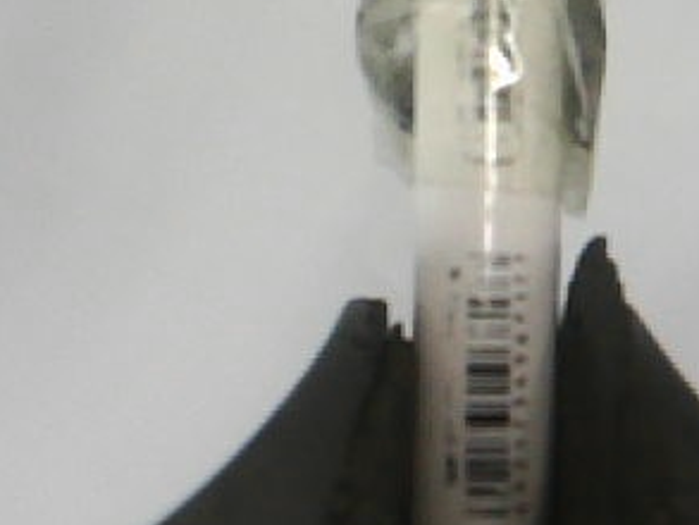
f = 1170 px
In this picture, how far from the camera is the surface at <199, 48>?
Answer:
approximately 0.310 m
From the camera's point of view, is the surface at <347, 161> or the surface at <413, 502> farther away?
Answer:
the surface at <347, 161>
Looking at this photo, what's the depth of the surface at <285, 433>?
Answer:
approximately 0.095 m
